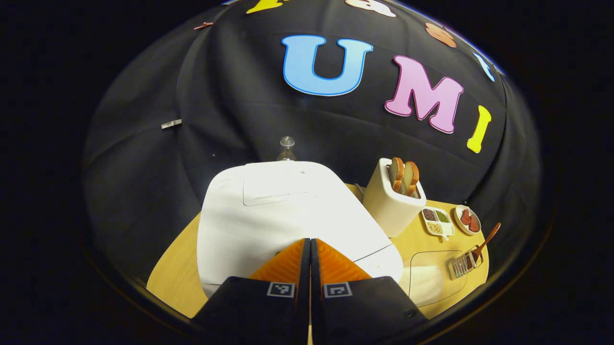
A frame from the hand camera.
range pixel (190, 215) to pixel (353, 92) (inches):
41
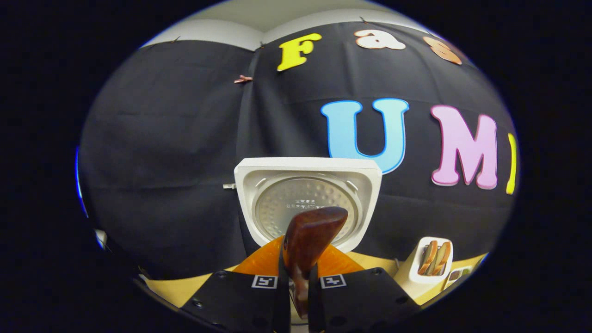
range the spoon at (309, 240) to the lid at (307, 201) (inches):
7
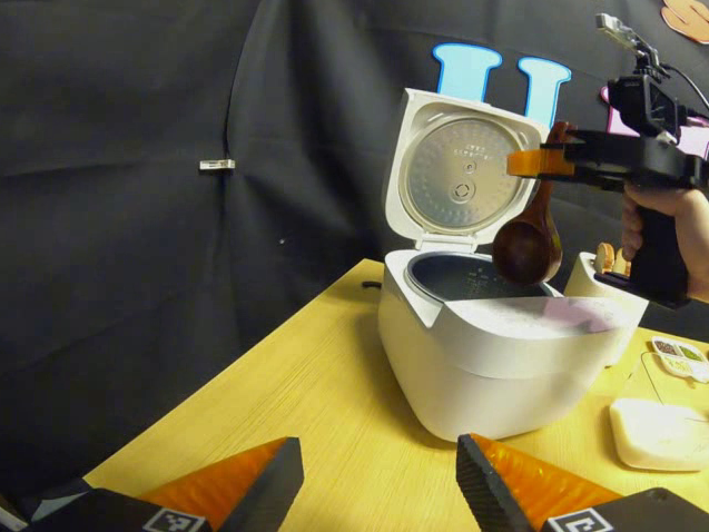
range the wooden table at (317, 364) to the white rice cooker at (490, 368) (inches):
11
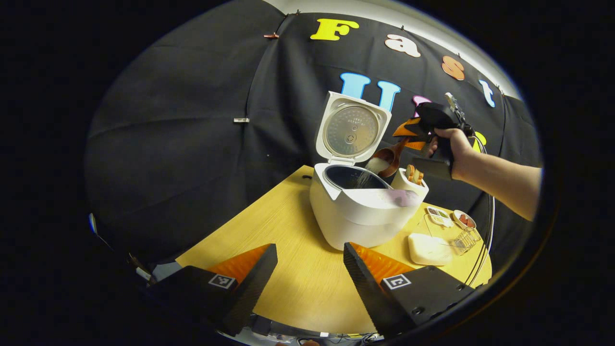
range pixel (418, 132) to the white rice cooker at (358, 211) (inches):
10
